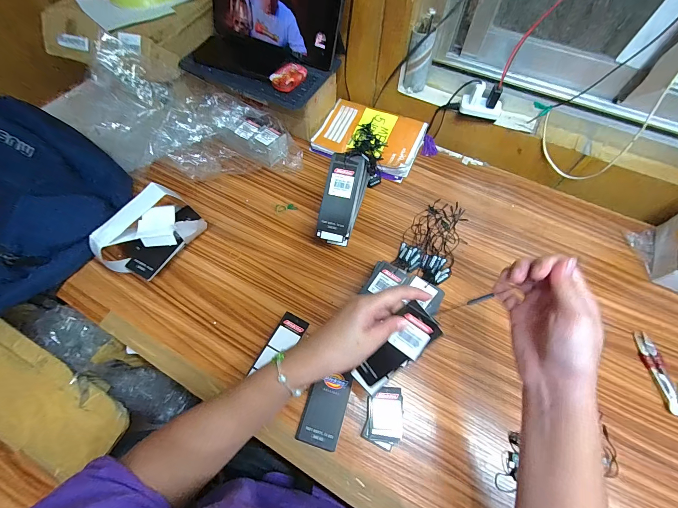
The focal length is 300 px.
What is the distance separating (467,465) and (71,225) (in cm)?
65.7

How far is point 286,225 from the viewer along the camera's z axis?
0.53m

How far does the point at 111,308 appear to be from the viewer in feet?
1.50

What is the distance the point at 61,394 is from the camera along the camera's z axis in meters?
0.40

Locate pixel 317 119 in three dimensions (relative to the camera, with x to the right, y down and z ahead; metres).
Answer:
(-0.045, -0.279, 0.616)

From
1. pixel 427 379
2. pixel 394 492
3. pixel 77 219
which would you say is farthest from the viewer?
pixel 77 219

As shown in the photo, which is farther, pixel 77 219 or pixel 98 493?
pixel 77 219

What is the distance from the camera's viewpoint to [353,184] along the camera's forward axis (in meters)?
0.45

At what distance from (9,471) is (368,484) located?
43.8 centimetres

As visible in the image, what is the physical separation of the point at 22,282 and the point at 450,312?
642 millimetres

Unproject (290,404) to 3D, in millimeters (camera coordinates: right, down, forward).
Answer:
(-64, 200, 394)

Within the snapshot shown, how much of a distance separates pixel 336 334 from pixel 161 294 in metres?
0.33

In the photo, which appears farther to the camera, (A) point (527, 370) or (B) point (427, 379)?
(B) point (427, 379)

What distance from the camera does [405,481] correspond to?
35.9 centimetres

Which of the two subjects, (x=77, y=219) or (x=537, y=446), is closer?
(x=537, y=446)

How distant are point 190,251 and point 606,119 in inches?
29.40

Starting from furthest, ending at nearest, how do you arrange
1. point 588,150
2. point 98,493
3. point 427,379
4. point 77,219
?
point 588,150
point 77,219
point 427,379
point 98,493

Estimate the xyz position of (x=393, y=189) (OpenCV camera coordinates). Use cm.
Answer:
(10.4, -12.4, 57.1)

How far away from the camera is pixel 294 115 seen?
22.99 inches

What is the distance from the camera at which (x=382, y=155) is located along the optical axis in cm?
58.9

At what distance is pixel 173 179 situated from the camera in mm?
569

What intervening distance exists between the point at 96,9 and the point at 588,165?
3.303 feet

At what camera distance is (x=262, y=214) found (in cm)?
53.7
